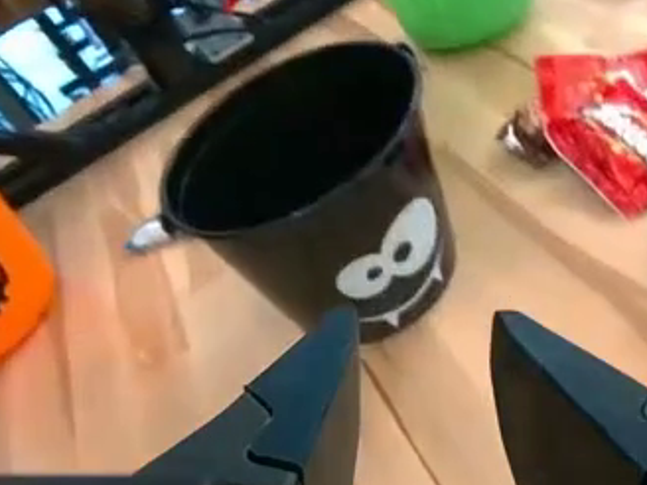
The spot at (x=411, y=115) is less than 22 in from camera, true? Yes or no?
Yes
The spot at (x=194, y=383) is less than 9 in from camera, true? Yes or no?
No
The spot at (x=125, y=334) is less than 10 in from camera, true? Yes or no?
No
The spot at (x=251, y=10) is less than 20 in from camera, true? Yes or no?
No
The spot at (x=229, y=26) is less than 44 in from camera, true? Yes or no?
Yes
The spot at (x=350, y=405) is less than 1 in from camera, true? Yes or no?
No
